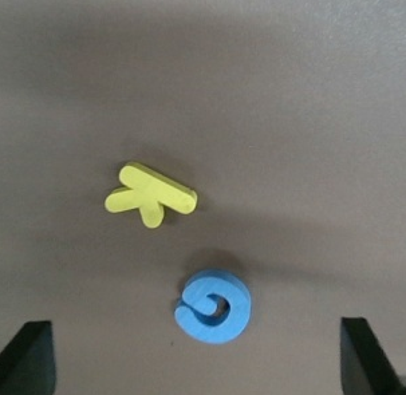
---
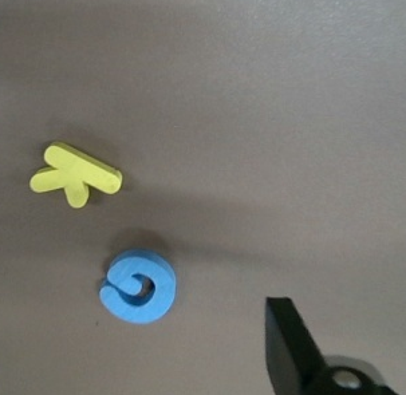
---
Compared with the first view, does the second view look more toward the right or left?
right
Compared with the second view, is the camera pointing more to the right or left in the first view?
left
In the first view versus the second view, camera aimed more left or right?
left
